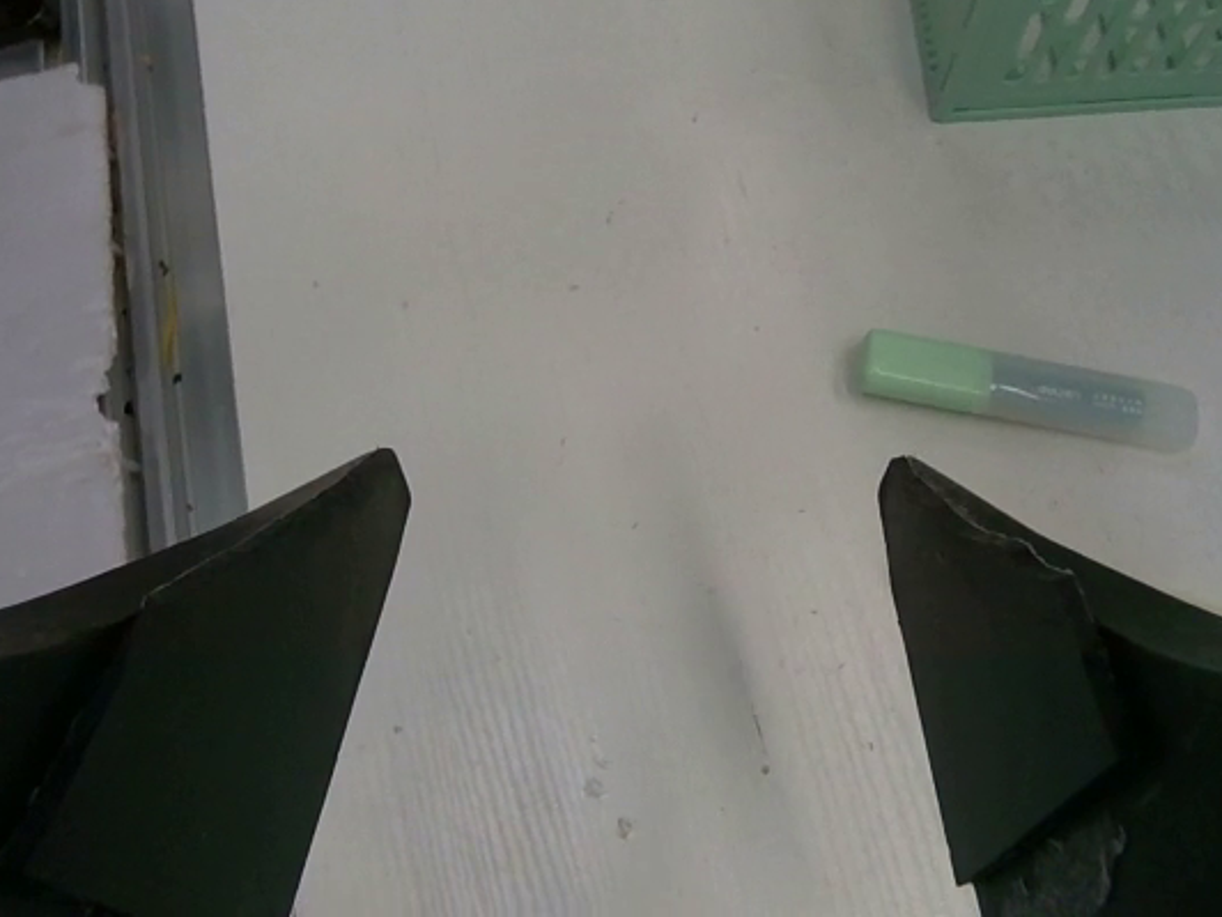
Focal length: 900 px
The green highlighter at (1027, 391) is approximately 2.3cm in width.
The range from the camera to the green highlighter at (1027, 391) is 31.1cm.
The maximum extent of the green highlighter at (1027, 391) is roughly 12.1cm.
